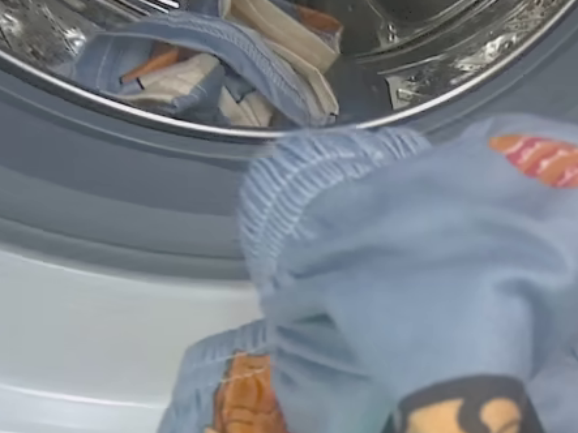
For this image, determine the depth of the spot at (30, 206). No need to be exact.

0.23 m

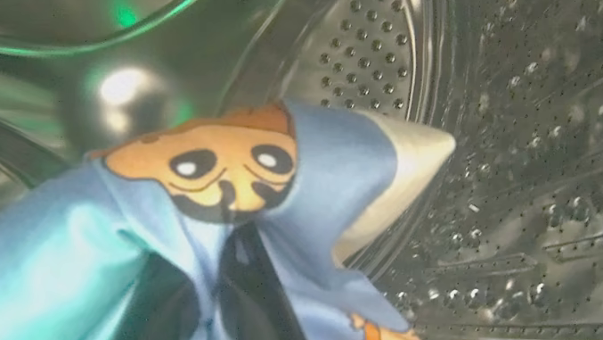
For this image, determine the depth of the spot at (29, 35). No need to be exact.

0.26 m

